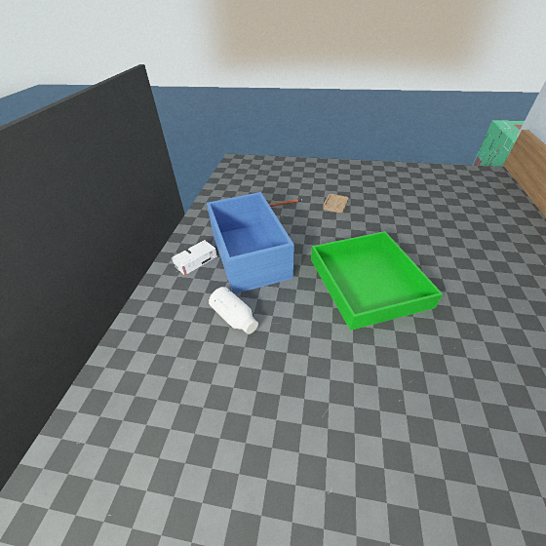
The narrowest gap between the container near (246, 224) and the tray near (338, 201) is 195 millimetres.
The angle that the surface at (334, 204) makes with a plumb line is 86 deg.
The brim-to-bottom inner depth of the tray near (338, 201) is 8 millimetres.
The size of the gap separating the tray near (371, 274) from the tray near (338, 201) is 168 millimetres.
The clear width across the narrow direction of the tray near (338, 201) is 54 millimetres.
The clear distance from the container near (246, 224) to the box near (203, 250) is 8 millimetres.
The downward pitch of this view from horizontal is 44 deg.
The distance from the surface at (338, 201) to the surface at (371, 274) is 322 millimetres.
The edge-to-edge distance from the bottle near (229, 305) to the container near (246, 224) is 14 millimetres.
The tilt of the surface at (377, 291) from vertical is 90 deg.
